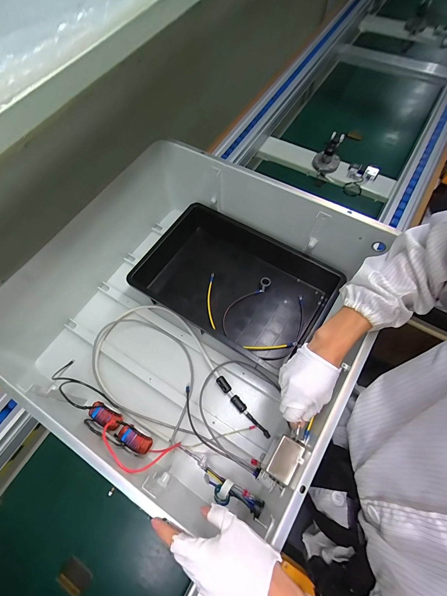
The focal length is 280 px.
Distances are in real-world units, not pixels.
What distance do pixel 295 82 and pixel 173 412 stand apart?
52.89 inches

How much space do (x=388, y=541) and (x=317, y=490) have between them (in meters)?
0.16

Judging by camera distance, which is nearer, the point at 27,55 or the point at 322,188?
the point at 27,55

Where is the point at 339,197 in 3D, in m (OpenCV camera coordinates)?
(0.467, -0.406, 1.199)

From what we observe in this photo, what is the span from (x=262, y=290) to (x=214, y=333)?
0.612 feet

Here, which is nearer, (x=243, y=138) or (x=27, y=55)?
(x=27, y=55)

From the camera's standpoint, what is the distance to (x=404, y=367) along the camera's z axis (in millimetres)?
348

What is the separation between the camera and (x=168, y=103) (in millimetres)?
1646

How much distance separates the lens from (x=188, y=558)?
29.4 centimetres

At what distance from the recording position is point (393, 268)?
422 millimetres

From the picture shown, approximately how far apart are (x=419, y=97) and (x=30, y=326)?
2263 millimetres

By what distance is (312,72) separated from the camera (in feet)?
3.92

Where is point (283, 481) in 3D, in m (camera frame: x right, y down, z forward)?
(0.086, 0.269, 0.386)

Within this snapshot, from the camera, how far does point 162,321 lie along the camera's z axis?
0.69 metres

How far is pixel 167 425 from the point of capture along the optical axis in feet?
1.90

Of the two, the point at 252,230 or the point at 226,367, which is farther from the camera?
the point at 252,230

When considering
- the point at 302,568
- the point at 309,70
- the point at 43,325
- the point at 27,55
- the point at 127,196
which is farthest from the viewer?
the point at 309,70

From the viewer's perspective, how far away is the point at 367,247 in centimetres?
59.8

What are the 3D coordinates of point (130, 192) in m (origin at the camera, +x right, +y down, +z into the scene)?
(-0.260, -0.288, 0.779)

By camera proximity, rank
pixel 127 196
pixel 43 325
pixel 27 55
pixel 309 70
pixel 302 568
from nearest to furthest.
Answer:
pixel 27 55
pixel 302 568
pixel 43 325
pixel 127 196
pixel 309 70

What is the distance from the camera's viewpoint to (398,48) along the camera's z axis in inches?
71.48

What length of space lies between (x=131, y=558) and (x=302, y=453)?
846mm

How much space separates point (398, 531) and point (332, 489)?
142mm
